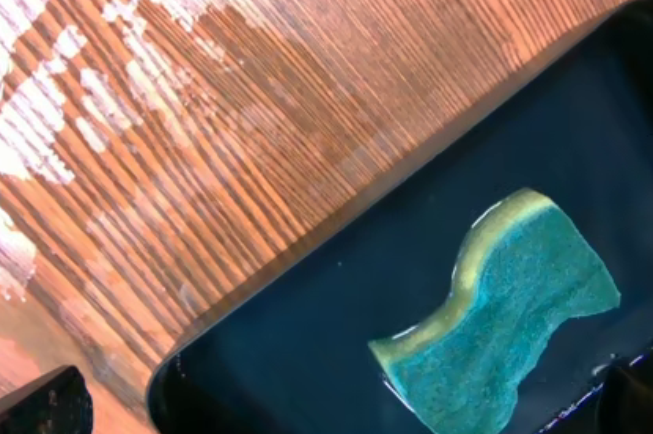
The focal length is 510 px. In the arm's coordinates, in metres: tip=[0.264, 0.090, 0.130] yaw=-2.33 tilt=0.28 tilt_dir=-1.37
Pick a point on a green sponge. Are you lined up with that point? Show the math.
Green sponge: at (531, 277)
Where the gripper would land: (291, 217)
Offset right in the picture ≈ 0.103 m
Offset up in the picture ≈ -0.023 m
Picture right, in the arm's axes = (cos(yaw), sin(yaw)) = (cos(-2.33), sin(-2.33)) = (-0.688, -0.725)
Picture up, in the arm's axes = (-sin(yaw), cos(yaw)) = (0.725, -0.688)
Move = offset right × picture right + offset up × picture up = 0.103 × (-0.688, -0.725) + (-0.023) × (0.725, -0.688) = (-0.088, -0.059) m
New position = tip + move = (0.264, 0.090) + (-0.088, -0.059) = (0.176, 0.031) m
Length of the move = √((-0.088)² + (-0.059)²) = 0.106 m
Lined up (within 0.02 m)? 0.106 ≥ 0.02, so no
